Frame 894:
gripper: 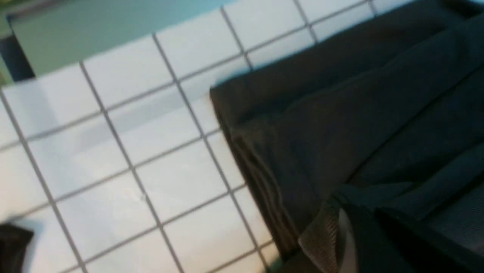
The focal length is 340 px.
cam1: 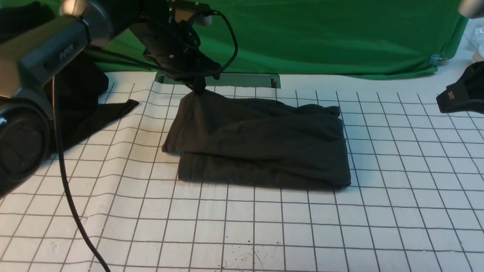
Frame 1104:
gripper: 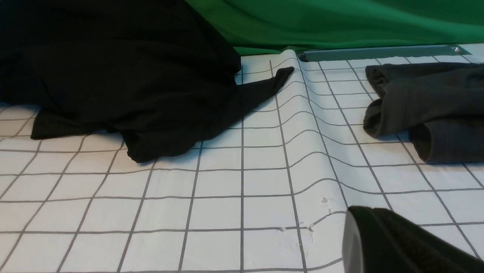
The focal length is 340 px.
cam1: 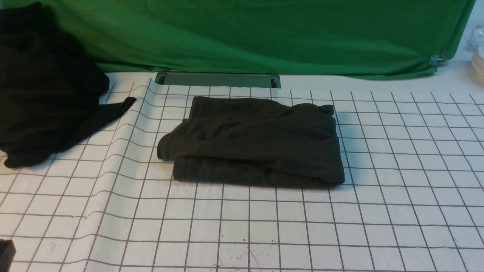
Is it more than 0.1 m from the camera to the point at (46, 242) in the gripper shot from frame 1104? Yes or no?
Yes
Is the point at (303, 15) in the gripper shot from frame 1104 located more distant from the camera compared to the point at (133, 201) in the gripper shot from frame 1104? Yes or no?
Yes
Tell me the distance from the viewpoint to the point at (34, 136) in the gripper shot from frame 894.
Somewhere near 0.202 m.
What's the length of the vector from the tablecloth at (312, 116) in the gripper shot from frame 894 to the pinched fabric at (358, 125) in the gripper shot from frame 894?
I'd say 0.032 m.
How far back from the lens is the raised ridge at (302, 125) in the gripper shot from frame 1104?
The raised ridge at (302, 125) in the gripper shot from frame 1104 sits about 0.386 m away.
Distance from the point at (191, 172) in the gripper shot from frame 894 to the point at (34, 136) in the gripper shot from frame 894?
Roughly 0.094 m.
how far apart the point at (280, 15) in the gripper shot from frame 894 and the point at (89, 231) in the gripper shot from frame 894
Estimated: 0.177 m.
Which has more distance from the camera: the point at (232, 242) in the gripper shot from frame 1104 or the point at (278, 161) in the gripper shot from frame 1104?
The point at (278, 161) in the gripper shot from frame 1104 is the more distant one.
